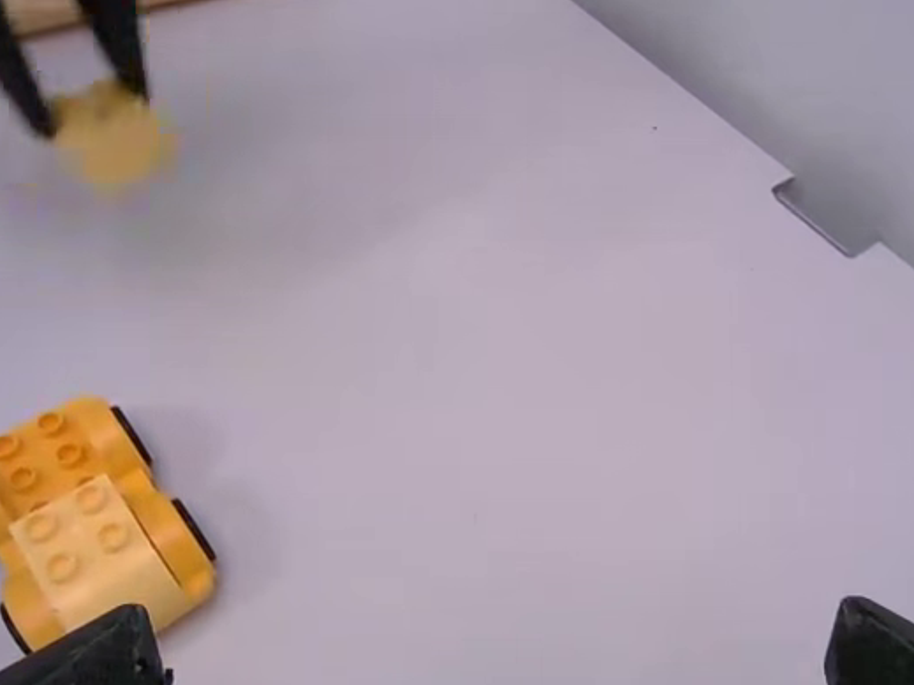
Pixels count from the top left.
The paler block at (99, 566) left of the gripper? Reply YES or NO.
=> YES
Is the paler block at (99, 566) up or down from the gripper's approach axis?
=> down
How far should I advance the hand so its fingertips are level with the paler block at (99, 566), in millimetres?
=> 93 millimetres
